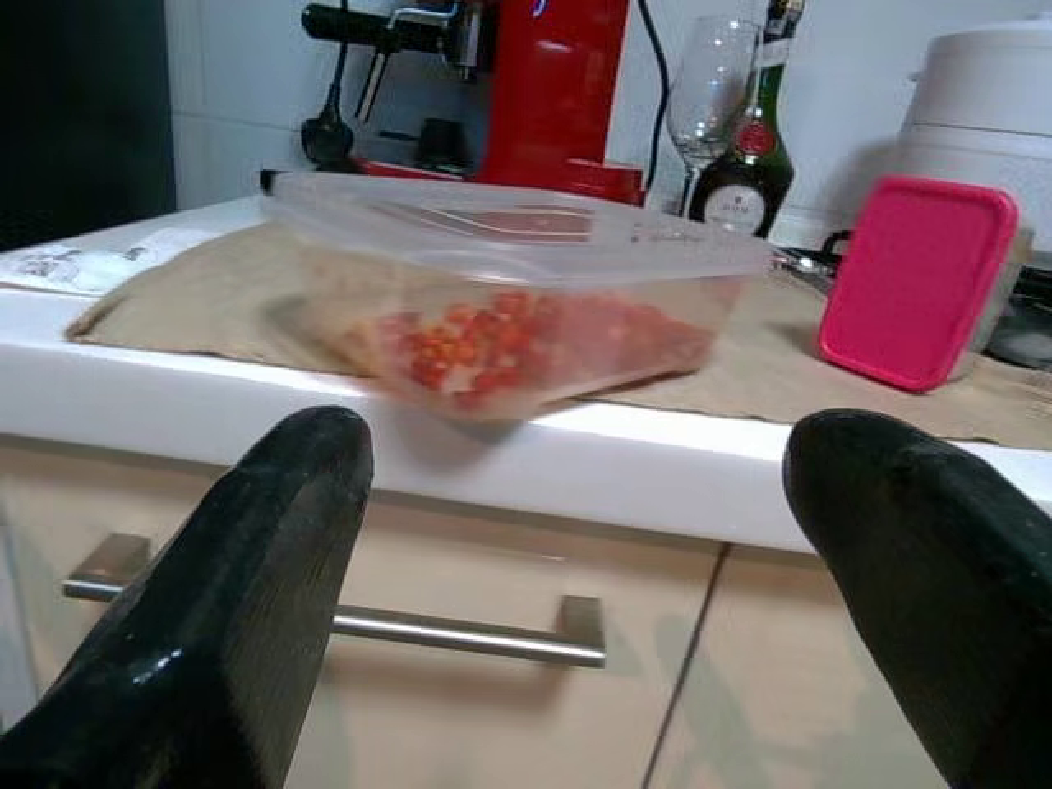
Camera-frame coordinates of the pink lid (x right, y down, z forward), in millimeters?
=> (191, -64, 310)
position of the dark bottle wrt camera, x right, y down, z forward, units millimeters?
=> (213, -187, 650)
